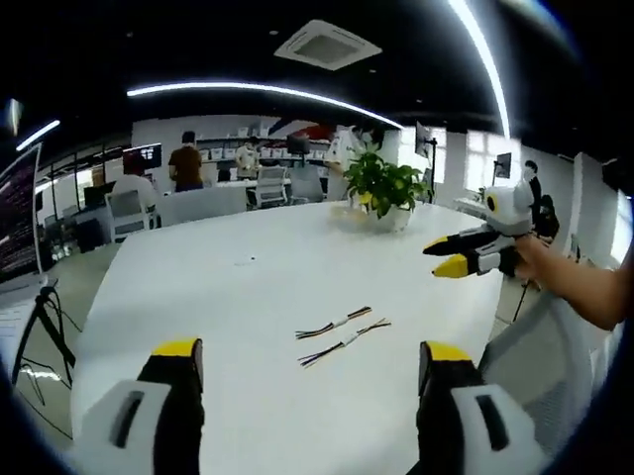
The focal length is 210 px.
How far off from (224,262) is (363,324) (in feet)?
1.369

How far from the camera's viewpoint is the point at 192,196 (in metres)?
1.003

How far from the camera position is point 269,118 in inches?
195.84

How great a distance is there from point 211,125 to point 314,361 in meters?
5.622

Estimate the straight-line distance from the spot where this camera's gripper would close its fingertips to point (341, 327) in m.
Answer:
0.247

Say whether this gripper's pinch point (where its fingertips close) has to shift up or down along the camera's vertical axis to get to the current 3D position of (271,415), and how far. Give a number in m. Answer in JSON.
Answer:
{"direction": "down", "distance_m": 0.156}

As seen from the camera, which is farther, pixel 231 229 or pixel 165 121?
pixel 165 121

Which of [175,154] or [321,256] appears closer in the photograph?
[321,256]

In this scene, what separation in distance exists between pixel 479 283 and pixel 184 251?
37.10 inches

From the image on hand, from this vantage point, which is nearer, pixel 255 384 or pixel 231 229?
pixel 255 384

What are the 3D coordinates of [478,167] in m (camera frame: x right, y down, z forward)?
(3.643, -1.711, 3.335)

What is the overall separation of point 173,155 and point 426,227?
2.792 m

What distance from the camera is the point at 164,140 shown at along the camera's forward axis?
3.515 meters

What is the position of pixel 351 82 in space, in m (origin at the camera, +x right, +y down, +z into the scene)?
(0.714, -3.200, 3.161)

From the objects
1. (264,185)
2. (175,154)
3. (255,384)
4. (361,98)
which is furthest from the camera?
(361,98)

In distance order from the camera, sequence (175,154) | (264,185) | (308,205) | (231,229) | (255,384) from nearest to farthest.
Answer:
(255,384)
(231,229)
(308,205)
(175,154)
(264,185)

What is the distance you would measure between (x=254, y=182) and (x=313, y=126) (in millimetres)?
3173

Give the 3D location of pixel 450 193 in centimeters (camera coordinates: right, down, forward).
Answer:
(310.7, -117.8, 396.8)

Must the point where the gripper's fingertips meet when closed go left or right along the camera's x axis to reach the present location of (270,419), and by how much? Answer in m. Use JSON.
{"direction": "left", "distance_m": 0.050}

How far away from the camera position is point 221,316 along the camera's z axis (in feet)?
1.164

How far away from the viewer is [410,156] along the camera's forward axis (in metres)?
4.591

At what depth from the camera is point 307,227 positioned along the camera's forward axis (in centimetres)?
89.2

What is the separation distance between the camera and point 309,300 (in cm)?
41.9

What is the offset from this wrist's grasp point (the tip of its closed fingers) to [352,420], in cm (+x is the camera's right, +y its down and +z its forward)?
(4.7, 16.0, 5.8)

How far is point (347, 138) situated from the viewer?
5.439 feet

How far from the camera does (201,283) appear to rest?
0.452 m

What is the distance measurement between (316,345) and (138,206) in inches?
90.54
